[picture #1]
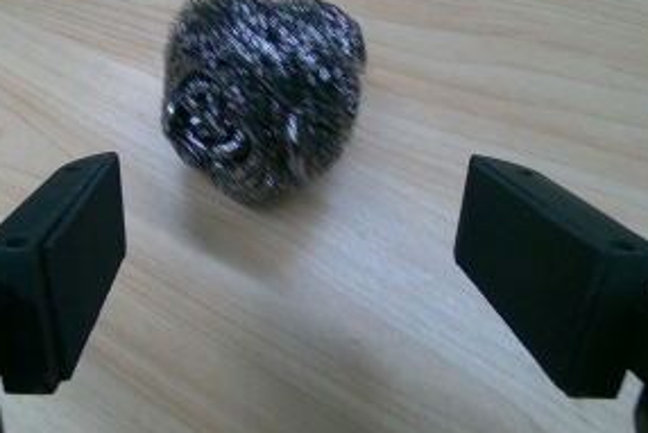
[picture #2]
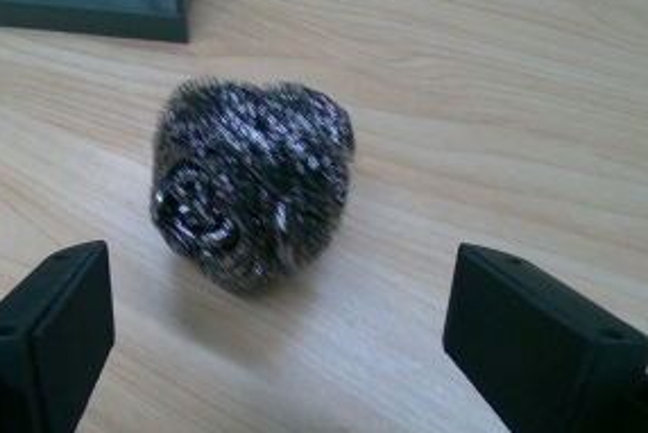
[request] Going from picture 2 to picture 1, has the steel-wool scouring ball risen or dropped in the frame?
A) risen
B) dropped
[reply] A
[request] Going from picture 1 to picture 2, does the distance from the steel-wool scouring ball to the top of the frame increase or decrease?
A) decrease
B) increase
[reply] B
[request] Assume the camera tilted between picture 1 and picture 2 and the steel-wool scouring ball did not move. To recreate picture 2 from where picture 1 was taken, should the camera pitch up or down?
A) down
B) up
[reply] B
